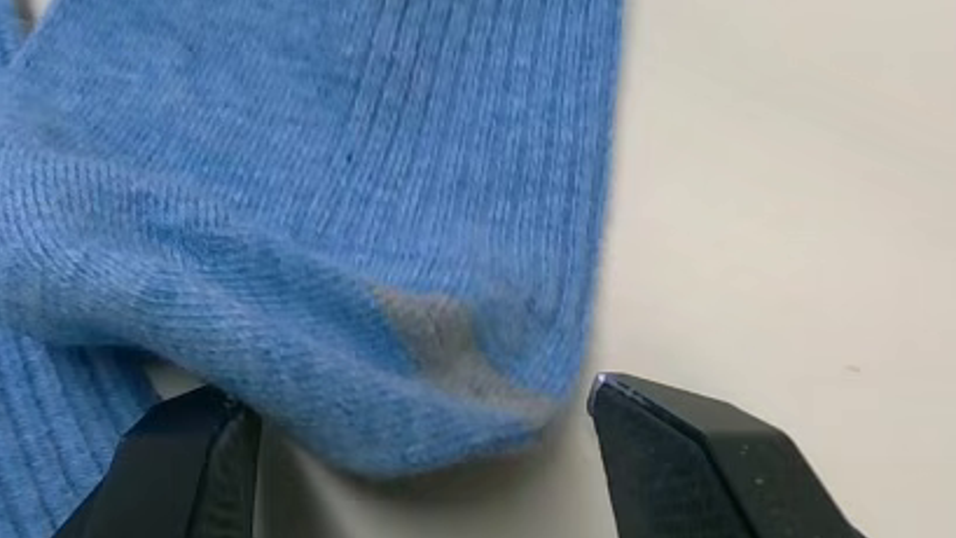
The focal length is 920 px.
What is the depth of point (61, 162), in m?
0.095
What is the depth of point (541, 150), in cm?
11.3
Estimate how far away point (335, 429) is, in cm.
8.9
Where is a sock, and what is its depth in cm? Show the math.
Position in the image: (291, 150)
Edge pixels: (19, 56), (609, 125)
Span in pixels = sqrt((609 - 19)**2 + (125 - 56)**2) = 594 px
Actual span ~ 7.3 cm
Distance = focal length * actual span / span in pixels = 920 * 7.3 / 594 = 11.3 cm
